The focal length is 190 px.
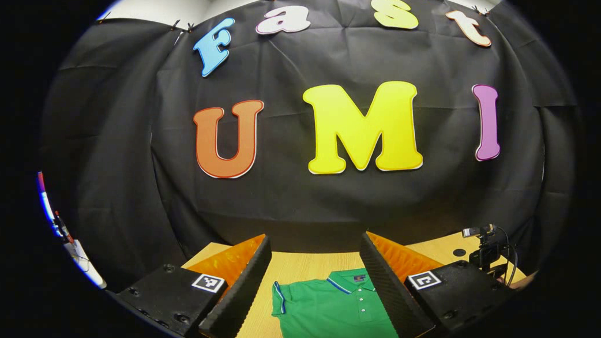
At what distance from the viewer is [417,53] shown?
0.426 m

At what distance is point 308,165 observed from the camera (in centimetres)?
53.2

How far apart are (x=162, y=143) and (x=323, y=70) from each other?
69.0cm

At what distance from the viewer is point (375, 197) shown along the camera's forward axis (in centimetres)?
51.5

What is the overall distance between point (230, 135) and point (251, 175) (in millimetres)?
171

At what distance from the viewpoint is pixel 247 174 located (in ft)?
1.853

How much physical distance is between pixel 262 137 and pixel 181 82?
526 mm

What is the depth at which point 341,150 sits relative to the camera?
0.515 m

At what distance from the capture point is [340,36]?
0.487m

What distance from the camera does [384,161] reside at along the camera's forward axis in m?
0.495

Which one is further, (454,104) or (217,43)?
(217,43)

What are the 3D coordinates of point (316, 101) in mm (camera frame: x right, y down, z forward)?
(44, -226, 512)

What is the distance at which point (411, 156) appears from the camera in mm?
477

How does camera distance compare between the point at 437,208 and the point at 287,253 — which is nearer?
the point at 437,208

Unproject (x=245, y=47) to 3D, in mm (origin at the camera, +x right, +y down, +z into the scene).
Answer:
(-237, -543, 559)

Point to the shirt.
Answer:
[337,312]

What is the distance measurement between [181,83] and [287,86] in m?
0.516
